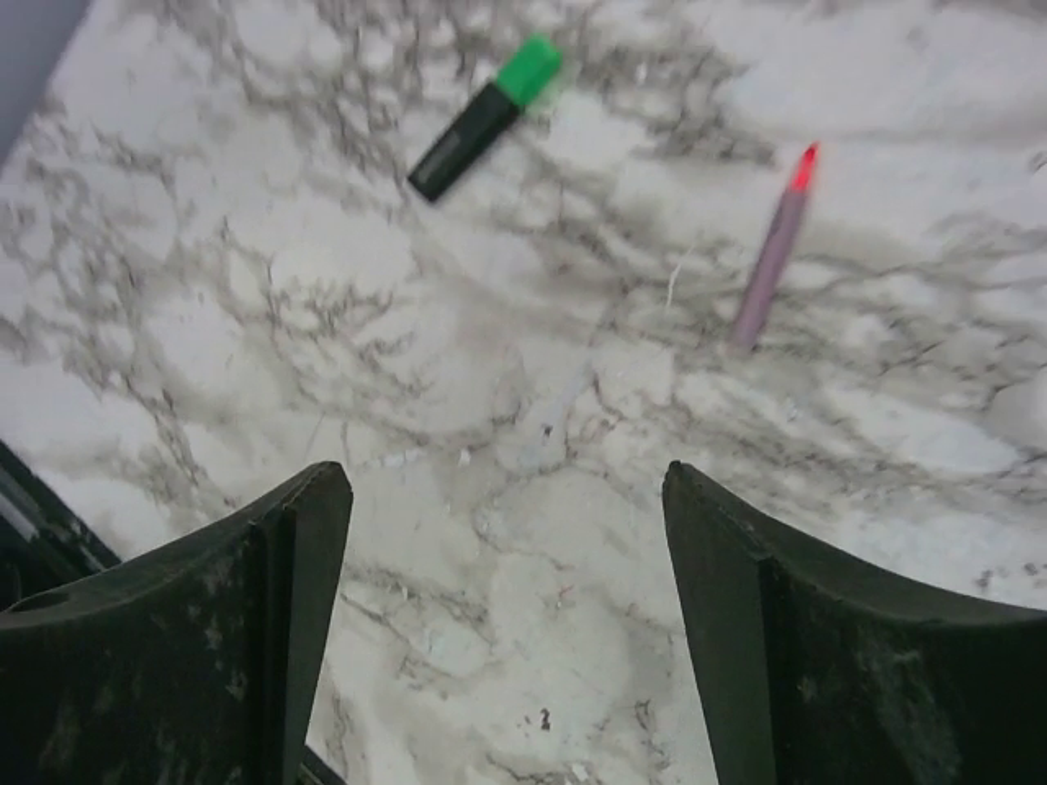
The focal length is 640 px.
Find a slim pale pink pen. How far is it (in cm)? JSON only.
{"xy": [754, 309], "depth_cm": 29.2}
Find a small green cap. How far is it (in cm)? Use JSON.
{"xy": [535, 61], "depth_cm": 34.4}
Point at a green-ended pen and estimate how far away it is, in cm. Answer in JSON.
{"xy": [503, 98], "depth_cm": 34.7}
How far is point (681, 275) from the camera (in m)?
0.314
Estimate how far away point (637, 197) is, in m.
0.329
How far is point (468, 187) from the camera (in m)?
0.363
